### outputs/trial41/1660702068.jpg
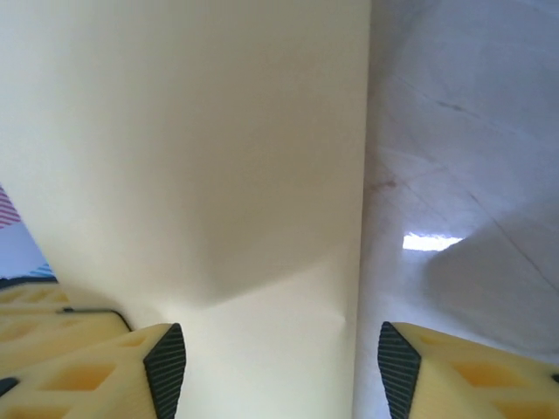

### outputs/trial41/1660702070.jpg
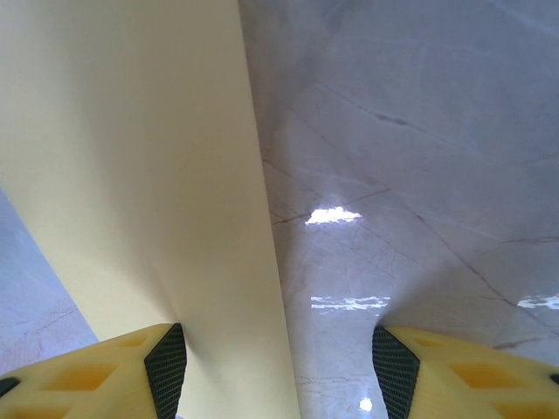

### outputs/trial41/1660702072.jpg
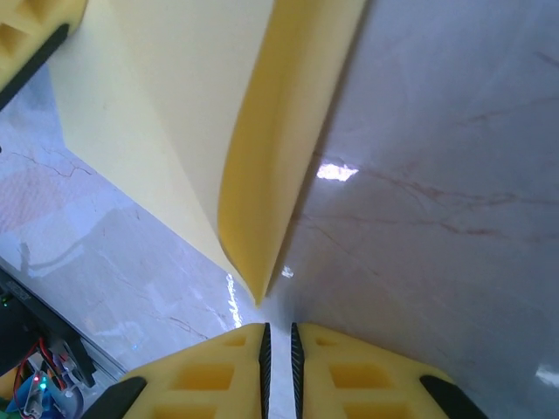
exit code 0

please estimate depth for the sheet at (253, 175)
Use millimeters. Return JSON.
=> {"estimate_mm": 76}
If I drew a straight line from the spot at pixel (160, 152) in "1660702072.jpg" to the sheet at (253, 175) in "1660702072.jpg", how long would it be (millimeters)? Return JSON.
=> {"estimate_mm": 33}
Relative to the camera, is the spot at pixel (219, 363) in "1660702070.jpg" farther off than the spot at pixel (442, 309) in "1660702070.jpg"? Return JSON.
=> {"estimate": true}
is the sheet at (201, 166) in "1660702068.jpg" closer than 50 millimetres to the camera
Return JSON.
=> {"estimate": false}
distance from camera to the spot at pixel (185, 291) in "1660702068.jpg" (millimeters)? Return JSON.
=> {"estimate_mm": 114}
